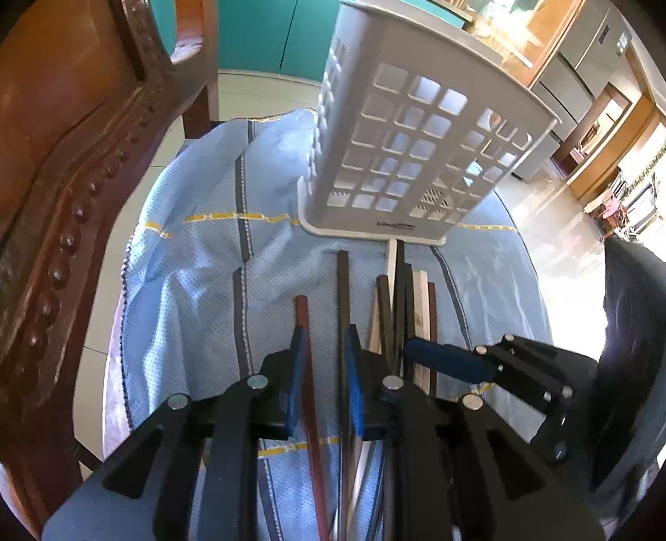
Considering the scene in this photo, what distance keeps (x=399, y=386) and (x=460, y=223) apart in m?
0.242

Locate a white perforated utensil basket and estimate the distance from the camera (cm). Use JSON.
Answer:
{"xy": [416, 160], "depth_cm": 14.5}

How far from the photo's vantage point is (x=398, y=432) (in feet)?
0.202

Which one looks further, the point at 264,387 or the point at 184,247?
the point at 184,247

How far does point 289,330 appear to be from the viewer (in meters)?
0.150

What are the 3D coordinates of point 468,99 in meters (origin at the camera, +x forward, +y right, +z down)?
(0.103, 0.072, -0.089)

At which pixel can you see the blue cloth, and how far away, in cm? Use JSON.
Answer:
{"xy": [199, 267], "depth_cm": 15.3}

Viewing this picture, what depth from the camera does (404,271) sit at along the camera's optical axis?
7.71 inches

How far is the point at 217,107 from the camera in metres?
0.228

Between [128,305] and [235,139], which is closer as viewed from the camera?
[128,305]

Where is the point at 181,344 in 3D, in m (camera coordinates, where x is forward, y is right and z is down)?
(0.128, -0.086, 0.042)

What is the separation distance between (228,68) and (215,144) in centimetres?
137.9

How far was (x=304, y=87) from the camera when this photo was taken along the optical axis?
1158 millimetres

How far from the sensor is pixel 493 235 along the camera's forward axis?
276 mm

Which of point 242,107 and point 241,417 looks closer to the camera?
point 241,417

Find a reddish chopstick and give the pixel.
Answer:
(303,322)

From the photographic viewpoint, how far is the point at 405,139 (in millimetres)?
130

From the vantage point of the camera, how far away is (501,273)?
9.59 inches

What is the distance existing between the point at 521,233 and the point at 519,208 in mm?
244

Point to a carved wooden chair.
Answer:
(67, 172)

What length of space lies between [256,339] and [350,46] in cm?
15.9
